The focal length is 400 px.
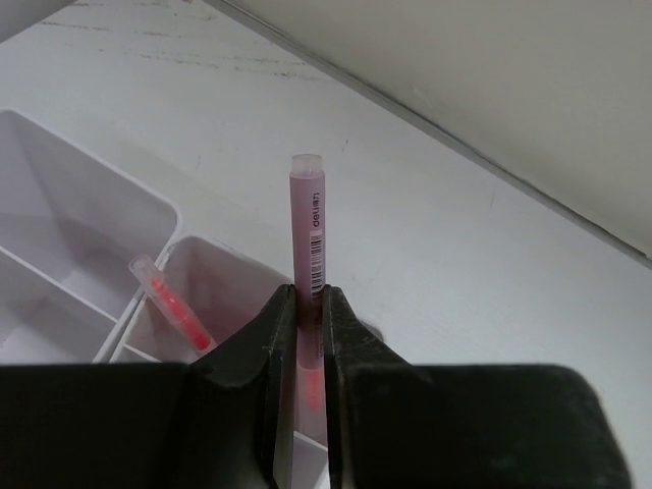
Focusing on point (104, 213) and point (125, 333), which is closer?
point (125, 333)

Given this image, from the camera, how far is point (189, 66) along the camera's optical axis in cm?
37.4

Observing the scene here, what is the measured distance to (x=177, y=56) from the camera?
0.377m

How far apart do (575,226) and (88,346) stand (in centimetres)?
42.6

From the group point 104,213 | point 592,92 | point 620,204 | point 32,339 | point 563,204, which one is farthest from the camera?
point 563,204

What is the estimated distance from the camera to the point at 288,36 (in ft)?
1.432

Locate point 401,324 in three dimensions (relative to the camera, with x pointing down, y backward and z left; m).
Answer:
(0.057, -0.306, -0.056)

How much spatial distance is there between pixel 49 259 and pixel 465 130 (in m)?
0.379

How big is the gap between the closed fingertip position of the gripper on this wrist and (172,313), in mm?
59

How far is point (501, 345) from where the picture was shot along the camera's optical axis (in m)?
0.315

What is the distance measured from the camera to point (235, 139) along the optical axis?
0.349 meters

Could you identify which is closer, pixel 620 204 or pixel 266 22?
pixel 620 204

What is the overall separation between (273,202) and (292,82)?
0.465ft

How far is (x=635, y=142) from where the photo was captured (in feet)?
1.083

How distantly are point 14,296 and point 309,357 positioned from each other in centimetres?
20.1

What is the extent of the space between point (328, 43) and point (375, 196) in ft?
0.612

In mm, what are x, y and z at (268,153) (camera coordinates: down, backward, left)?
(-85, -350, 53)

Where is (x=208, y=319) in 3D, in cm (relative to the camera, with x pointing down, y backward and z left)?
(3.4, -19.8, 6.0)

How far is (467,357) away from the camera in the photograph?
30.6 centimetres

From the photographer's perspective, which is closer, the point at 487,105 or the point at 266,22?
the point at 487,105

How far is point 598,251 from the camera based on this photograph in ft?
1.246

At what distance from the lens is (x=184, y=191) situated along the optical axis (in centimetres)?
31.8

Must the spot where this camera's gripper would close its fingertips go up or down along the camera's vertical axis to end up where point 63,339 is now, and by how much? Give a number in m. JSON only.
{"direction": "down", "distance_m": 0.041}

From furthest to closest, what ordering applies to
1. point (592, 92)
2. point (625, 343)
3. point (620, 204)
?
point (620, 204) > point (625, 343) > point (592, 92)

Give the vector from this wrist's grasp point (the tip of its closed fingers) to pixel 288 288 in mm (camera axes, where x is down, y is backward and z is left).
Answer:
(-3, 12, 8)

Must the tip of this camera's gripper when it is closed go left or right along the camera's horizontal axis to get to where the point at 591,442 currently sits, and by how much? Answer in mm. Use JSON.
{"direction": "right", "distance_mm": 26}

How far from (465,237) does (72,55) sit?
1.265ft
